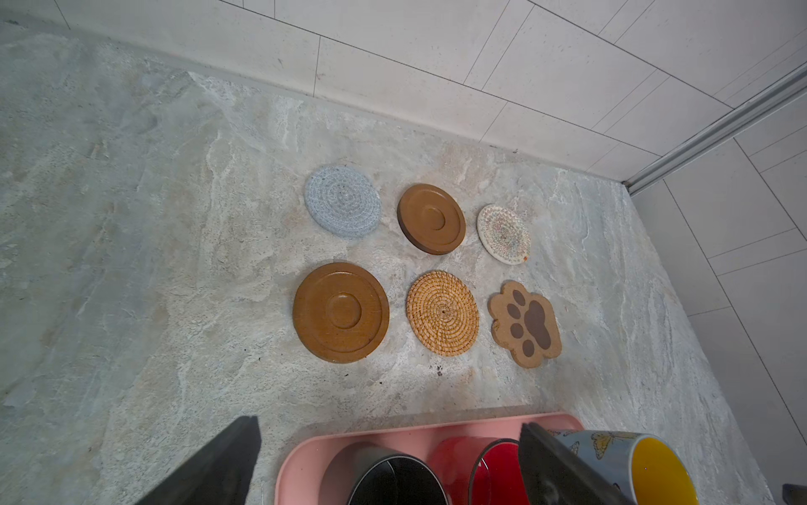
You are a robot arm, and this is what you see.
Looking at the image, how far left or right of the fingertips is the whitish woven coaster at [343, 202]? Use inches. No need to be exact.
2 in left, roughly.
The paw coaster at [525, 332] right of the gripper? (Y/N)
Y
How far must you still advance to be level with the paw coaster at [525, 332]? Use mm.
262 mm more.
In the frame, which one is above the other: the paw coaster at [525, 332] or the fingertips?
The paw coaster at [525, 332] appears above the fingertips in the frame.
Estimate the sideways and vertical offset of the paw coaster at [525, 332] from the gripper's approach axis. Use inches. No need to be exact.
The sideways and vertical offset from the gripper's axis to the paw coaster at [525, 332] is 8 in right and 7 in down.
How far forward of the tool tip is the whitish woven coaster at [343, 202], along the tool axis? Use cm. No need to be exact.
The whitish woven coaster at [343, 202] is 32 cm ahead.
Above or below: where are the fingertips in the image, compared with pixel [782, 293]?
The fingertips appear below pixel [782, 293] in the image.
